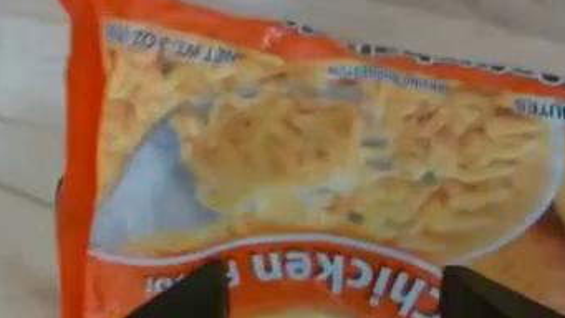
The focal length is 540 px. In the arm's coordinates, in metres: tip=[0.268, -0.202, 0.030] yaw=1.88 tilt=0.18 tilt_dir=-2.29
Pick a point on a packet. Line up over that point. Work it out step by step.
Packet: at (347, 164)
Spot straight below the gripper: (339, 267)
Gap right in the image ≈ 0.001 m
Gap up in the image ≈ 0.023 m
Image right, in the arm's axes = (cos(yaw), sin(yaw)) = (cos(1.88), sin(1.88)) = (-0.304, 0.953)
Image up, in the arm's axes = (-sin(yaw), cos(yaw)) = (-0.953, -0.304)
Move = gap right · image right + gap up · image up = 0.001 · (-0.304, 0.953) + 0.023 · (-0.953, -0.304) = (-0.022, -0.006) m
New position = tip + move = (0.268, -0.202) + (-0.022, -0.006) = (0.246, -0.208) m
Distance to move = √((-0.022)² + (-0.006)²) = 0.023 m
Lined up before the move (within 0.02 m)? 0.023 ≥ 0.02, so no
